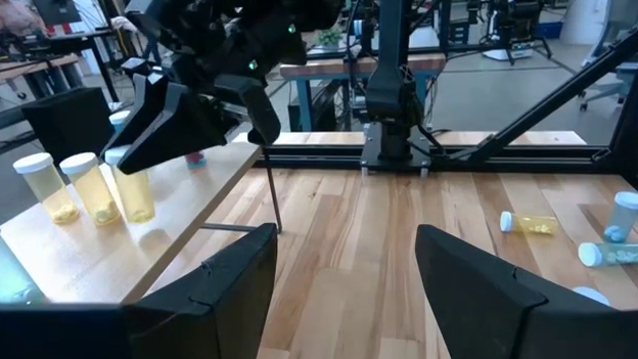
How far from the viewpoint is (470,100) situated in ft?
10.154

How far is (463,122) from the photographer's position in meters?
2.674

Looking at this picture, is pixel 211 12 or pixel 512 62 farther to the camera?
pixel 512 62

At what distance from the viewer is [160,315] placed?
41mm

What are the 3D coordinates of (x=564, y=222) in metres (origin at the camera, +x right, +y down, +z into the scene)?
(0.336, 0.059, 0.443)

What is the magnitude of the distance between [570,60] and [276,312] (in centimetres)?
476.2

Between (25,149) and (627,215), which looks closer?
(627,215)

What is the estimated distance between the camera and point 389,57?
1.745ft

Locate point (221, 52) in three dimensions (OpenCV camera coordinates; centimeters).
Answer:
(-8.2, -10.6, 27.9)

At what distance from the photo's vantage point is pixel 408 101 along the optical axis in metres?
0.555

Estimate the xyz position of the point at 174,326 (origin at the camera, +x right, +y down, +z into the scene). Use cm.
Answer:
(-1.9, 1.9, 4.3)

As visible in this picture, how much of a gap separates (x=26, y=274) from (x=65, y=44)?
4.048 m

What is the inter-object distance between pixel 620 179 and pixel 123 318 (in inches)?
27.15

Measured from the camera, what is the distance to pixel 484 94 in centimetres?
319.7

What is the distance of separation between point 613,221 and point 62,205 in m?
0.610

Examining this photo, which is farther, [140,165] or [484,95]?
[484,95]

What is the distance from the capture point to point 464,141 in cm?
65.3

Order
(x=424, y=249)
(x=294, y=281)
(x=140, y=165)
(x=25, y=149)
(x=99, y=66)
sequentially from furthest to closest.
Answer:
(x=99, y=66), (x=25, y=149), (x=294, y=281), (x=140, y=165), (x=424, y=249)

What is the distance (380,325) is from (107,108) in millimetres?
3406

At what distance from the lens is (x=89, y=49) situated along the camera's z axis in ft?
11.649

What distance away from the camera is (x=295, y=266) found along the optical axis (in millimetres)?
428

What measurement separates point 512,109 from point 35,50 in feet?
14.187

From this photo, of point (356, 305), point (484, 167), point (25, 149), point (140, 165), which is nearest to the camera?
point (140, 165)
